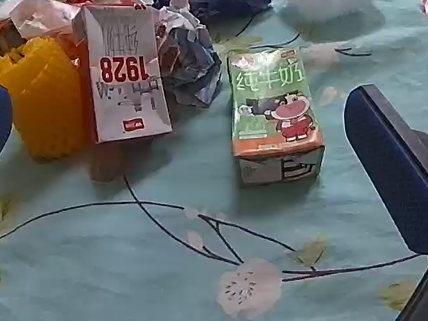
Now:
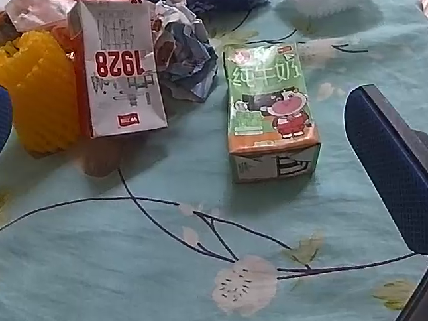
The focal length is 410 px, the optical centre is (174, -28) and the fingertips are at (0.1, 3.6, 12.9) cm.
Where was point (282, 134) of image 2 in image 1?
[286, 137]
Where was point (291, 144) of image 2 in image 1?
[295, 147]
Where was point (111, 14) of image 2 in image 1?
[115, 21]
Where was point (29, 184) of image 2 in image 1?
[34, 189]
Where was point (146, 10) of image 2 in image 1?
[149, 16]
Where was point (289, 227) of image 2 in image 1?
[293, 230]
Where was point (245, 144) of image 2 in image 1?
[249, 148]
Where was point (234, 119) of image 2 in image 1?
[239, 123]
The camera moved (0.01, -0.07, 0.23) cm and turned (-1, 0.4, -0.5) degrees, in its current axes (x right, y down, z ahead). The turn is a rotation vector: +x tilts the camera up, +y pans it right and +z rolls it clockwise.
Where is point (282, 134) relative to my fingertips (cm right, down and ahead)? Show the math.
In image 1: (286, 137)
Lens distortion: too large to triangulate
Estimated depth ≈ 18.9 cm
Right of the camera ≈ 5.4 cm
Down from the camera ≈ 8.1 cm
Offset = (right, down, depth) − fingertips = (5.4, 8.1, 18.9) − (0.1, 3.6, 12.9) = (5.3, 4.5, 6.0) cm
Would closing now pinch that exact spot? no
